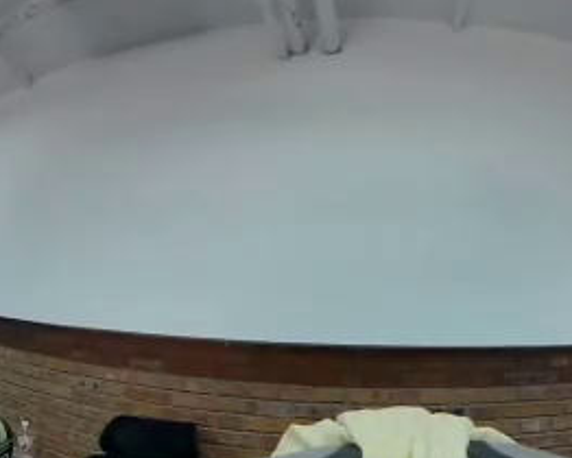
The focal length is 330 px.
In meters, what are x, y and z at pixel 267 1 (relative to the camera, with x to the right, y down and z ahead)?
(-0.142, -0.995, 1.410)

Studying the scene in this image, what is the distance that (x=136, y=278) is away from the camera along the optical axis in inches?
52.94

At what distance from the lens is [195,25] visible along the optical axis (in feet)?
6.380

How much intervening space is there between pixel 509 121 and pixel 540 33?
829 mm

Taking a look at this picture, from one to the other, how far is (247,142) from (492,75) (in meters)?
1.158

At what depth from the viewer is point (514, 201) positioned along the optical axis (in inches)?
40.12

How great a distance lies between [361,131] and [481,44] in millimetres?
883

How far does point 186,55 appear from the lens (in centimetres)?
189.7

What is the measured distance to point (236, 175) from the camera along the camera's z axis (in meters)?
1.399

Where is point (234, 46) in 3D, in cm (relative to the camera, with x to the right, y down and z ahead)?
(-32.0, -97.8, 181.6)

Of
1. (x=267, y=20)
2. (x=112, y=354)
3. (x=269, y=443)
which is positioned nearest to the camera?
(x=269, y=443)

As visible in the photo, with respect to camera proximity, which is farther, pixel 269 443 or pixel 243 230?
pixel 243 230

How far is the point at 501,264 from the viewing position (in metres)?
0.940

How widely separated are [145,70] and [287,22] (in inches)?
35.36

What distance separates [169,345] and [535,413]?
141.5 cm

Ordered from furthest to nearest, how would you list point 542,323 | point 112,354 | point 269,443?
1. point 112,354
2. point 269,443
3. point 542,323

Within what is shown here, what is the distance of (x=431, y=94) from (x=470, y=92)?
0.603ft

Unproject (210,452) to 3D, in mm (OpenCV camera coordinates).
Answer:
(-329, 785, 1093)

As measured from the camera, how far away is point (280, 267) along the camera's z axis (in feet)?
3.861

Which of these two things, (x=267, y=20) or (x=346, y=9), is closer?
(x=267, y=20)

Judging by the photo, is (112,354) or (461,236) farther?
(112,354)

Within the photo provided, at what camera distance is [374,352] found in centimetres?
106.1

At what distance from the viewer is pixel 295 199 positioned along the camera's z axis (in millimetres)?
1272
